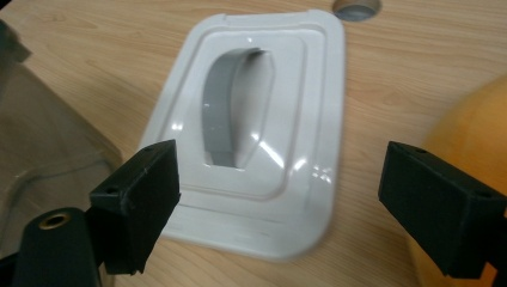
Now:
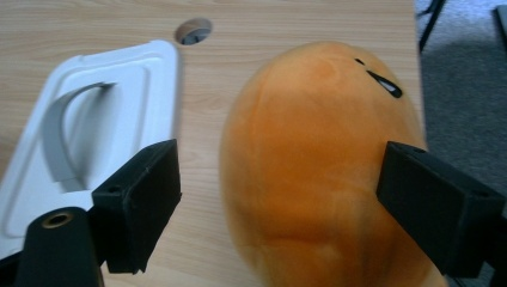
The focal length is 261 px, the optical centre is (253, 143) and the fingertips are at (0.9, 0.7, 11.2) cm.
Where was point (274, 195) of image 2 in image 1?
out of view
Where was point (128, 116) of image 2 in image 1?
[283, 92]
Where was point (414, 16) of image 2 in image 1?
out of view
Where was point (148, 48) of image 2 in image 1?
[304, 18]
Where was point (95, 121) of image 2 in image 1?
[243, 90]
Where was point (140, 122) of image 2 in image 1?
[298, 103]
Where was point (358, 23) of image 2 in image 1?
out of view
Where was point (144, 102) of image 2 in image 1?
[301, 79]
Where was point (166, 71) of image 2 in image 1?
[329, 48]
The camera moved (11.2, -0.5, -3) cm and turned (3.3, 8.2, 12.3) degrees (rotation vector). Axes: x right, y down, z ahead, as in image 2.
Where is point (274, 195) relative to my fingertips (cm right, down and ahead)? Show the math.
Match in image 1: out of view, so can't triangulate
Depth ≈ 10.7 cm
Right of the camera = (x - centre x) · depth / focal length = (274 - 253) · 10.7 / 261 = 0.9 cm
Down from the camera = (y - centre y) · depth / focal length = (195 - 143) · 10.7 / 261 = 2.1 cm
From the fingertips = (right, down, depth) - fingertips = (0.9, 2.1, 10.7) - (0.9, 0.7, 11.2) = (0.0, 1.4, -0.5) cm
Is that point where the fingertips would close? maybe
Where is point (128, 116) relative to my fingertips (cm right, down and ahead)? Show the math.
Match in image 1: (283, 92)
Lens distortion: small
Without the rotation = (283, 92) rotated by (-3.3, -8.2, -12.3) degrees = (236, 106)
Shift in x = 236 - 128 = 108 px
Pixels from centre = 236 - 253 = -17 px
Depth = (focal length · move right - pixels from centre · move ahead) / shift = (261 · 11.2 - (-17) · (-3)) / 108 = (2923.2 - 51) / 108 = 2872.2 / 108 = 26.6 cm
Right of the camera = (x - centre x) · depth / focal length = (128 - 253) · 26.6 / 261 = -12.7 cm
Down from the camera = (y - centre y) · depth / focal length = (116 - 143) · 26.6 / 261 = -2.8 cm
From the fingertips = (right, down, depth) - fingertips = (-12.7, -2.8, 26.6) - (0.9, 0.7, 11.2) = (-13.6, -3.5, 15.4) cm
Is that point where the fingertips would close? no
